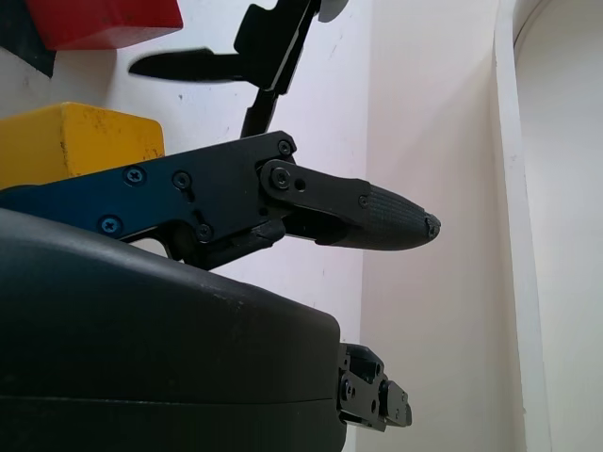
Give me the range from the camera to pixel (469,429). Answer: 0.517 meters.
Where along the depth axis is pixel (545,92), counting from the camera? Answer: 0.644 meters.
Could you tell me how far apart pixel (469,429) and pixel (505,407) really are? Answer: 0.059 meters.
How far away from the viewer does pixel (45,159) sit? Answer: 0.129 meters.
